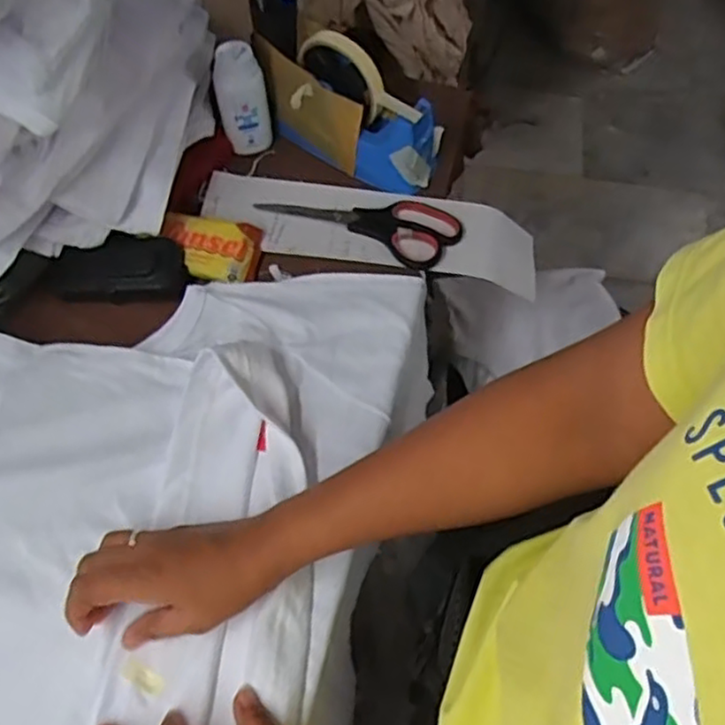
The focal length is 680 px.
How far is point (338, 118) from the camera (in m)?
0.588
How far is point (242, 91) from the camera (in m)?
0.598
